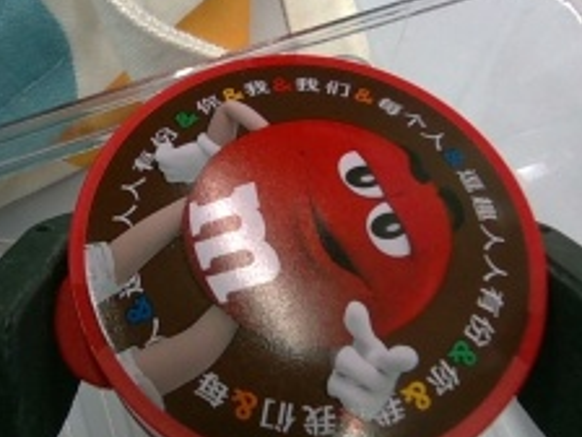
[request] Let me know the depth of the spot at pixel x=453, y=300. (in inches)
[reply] 3.1 inches.
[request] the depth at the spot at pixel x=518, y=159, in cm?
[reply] 18.3 centimetres.
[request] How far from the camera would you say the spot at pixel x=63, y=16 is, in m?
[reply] 0.108 metres.
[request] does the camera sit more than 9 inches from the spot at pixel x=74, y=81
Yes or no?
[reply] No.
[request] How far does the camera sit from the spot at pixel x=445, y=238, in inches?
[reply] 3.2 inches.
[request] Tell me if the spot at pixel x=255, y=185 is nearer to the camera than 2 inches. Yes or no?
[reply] No.
